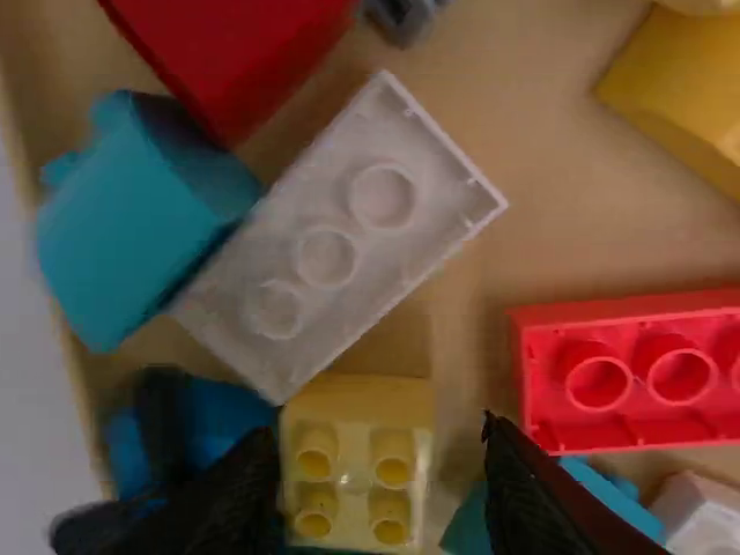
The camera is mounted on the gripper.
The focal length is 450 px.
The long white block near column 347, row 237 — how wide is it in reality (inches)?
around 1.3 inches
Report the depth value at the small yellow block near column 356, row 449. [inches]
around 3.4 inches
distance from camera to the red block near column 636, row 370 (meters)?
around 0.093 meters
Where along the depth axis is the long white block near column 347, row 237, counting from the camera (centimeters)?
around 8.6 centimeters
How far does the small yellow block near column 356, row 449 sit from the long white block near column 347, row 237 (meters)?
around 0.041 meters
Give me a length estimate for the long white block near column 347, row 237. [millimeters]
around 65 millimeters
